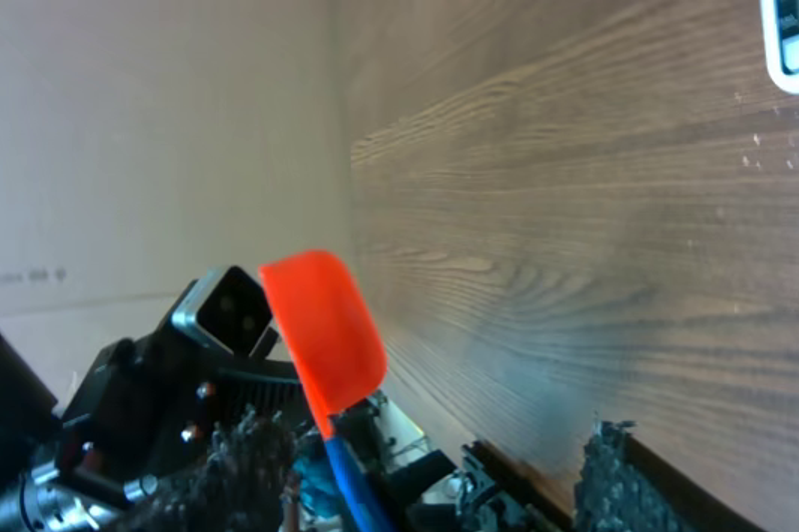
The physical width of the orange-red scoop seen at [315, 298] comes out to 3.0 cm.
